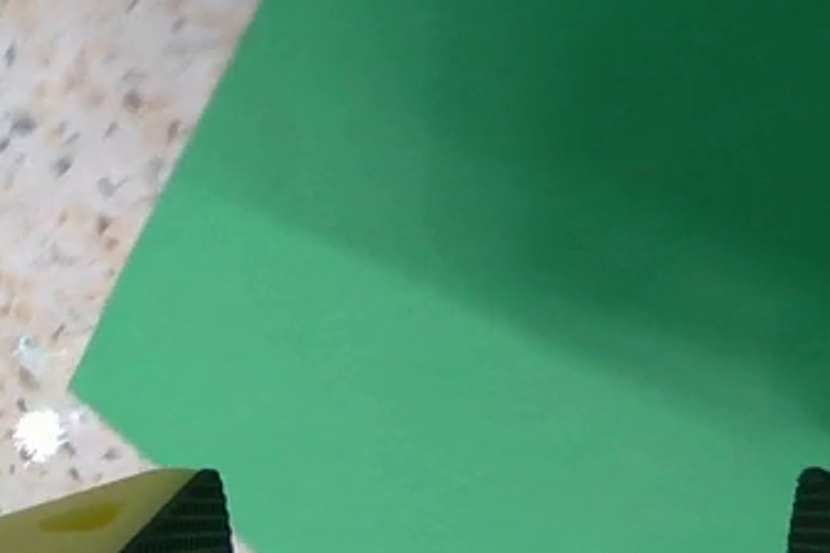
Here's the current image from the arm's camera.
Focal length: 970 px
Forward distance along the gripper's axis, fingertips to the green sheet at pixel 759,50?
Answer: 2.5 cm
Exercise: find the lateral displacement from the fingertips to the green sheet at pixel 759,50.
[1] right 2.5 cm [2] left 2.5 cm
Answer: [1]
Vertical offset of the green sheet at pixel 759,50 w.r.t. gripper axis, gripper frame.
[1] down 3.8 cm [2] up 3.8 cm
Answer: [2]
